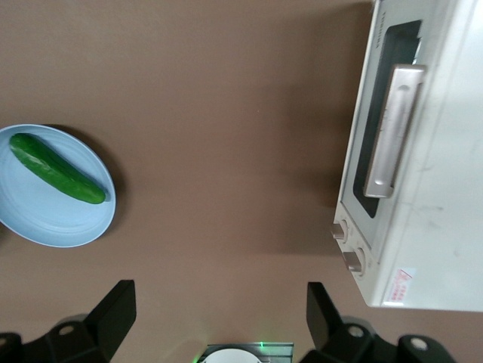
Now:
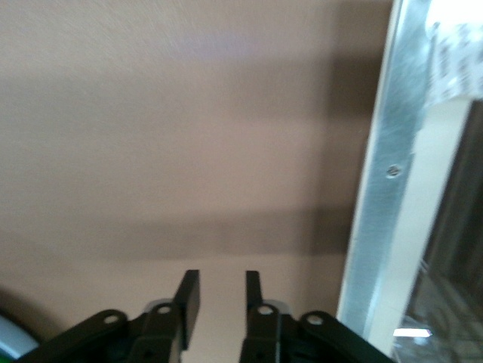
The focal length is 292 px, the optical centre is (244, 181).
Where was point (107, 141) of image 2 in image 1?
[151, 57]
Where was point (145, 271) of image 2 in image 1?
[161, 126]
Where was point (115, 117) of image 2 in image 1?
[155, 47]
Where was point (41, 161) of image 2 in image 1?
[120, 66]
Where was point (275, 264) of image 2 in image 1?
[223, 123]
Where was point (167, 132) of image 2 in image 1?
[176, 54]
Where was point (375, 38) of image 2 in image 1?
[258, 18]
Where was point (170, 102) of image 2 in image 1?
[179, 41]
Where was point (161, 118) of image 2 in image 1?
[174, 48]
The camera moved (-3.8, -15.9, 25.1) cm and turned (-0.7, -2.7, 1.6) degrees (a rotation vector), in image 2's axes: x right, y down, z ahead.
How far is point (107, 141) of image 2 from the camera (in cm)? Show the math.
Same point in image 1: (151, 57)
Lens distortion: small
With the camera's turn undone = (151, 57) rotated by (0.7, 2.7, -1.6) degrees = (162, 57)
Disparity in y = 57 - 141 = -84 px
Pixels from centre = 57 - 181 = -124 px
Depth = (focal length * move down - pixels from centre * move ahead) / disparity = (292 * (-15.9) - (-124) * 25.1) / (-84) = (-4642.8 - (-3112.4)) / (-84) = -1530.4 / (-84) = 18.2 cm
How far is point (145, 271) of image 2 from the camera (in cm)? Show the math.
Same point in image 1: (161, 126)
Lens distortion: small
With the camera's turn undone = (161, 126) rotated by (0.7, 2.7, -1.6) degrees = (174, 125)
Disparity in y = 125 - 271 = -146 px
Pixels from centre = 125 - 181 = -56 px
Depth = (focal length * move down - pixels from centre * move ahead) / disparity = (292 * (-15.9) - (-56) * 25.1) / (-146) = (-4642.8 - (-1405.6)) / (-146) = -3237.2 / (-146) = 22.2 cm
